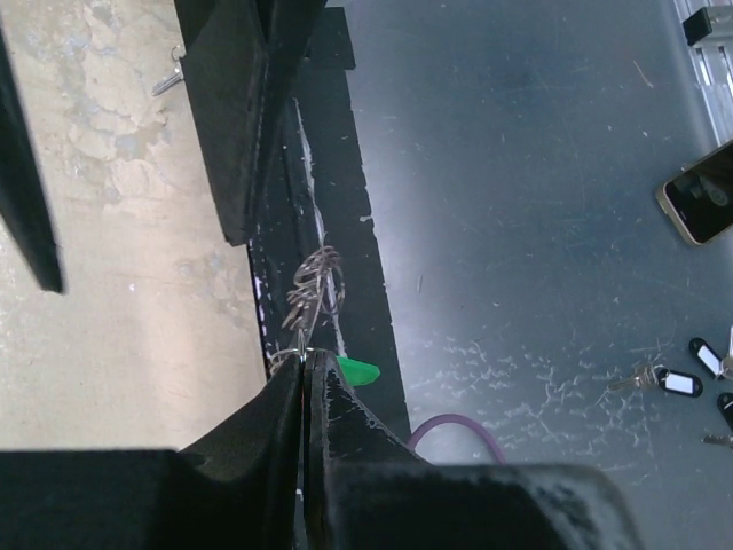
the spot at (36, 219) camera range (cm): 10.0
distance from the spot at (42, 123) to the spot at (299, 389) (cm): 41.0
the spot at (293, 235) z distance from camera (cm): 42.6
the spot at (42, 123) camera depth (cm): 39.6
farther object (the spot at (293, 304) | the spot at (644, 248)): spot at (644, 248)
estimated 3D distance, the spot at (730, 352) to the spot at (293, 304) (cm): 43.4
